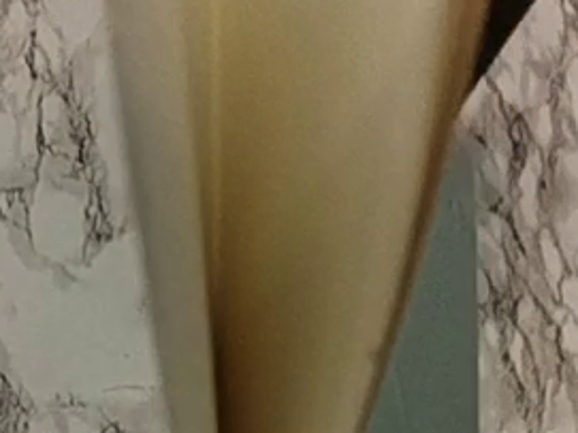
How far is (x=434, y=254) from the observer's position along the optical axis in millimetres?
324

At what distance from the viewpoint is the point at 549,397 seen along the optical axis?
304mm

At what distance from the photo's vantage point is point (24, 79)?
0.349 m

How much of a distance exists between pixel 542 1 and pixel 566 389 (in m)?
0.204

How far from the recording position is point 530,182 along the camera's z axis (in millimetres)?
338

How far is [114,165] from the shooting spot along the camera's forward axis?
334 millimetres

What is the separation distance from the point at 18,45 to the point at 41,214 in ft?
0.318

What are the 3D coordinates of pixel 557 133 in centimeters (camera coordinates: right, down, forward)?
(13.2, -4.3, 34.8)

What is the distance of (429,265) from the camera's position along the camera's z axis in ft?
1.056

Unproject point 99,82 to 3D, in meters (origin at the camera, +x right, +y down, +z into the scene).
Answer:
(-0.091, -0.067, 0.349)

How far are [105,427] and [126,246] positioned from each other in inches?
3.16

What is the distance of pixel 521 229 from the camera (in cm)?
33.0

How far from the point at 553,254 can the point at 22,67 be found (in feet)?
0.893

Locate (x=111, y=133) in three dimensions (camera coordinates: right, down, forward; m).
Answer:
(-0.082, -0.040, 0.340)

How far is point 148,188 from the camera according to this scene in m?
0.330

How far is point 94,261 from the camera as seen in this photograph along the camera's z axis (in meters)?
0.318
